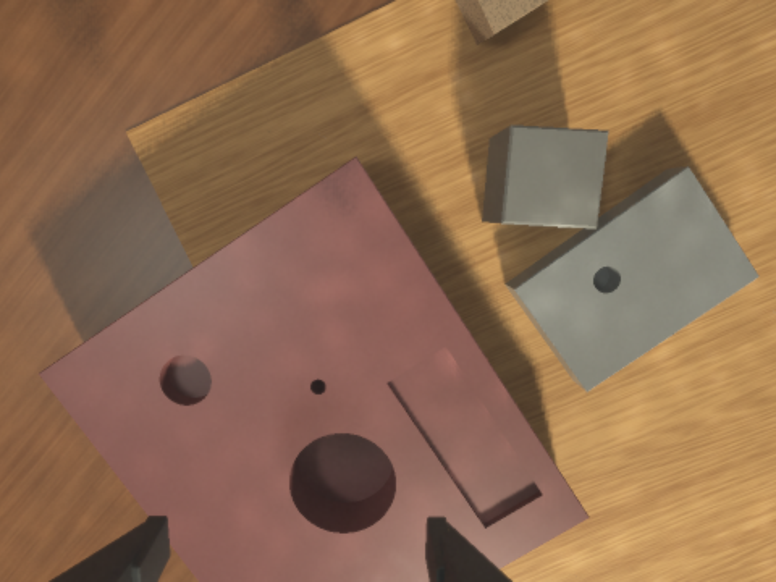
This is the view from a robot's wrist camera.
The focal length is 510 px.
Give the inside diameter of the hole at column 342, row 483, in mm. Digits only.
48
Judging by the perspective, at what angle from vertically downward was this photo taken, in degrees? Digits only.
9
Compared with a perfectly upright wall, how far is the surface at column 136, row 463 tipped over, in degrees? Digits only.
90
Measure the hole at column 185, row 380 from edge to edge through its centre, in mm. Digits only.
23
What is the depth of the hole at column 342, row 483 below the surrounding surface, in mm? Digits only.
25
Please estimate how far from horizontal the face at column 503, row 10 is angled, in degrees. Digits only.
9
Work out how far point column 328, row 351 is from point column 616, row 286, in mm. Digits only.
134
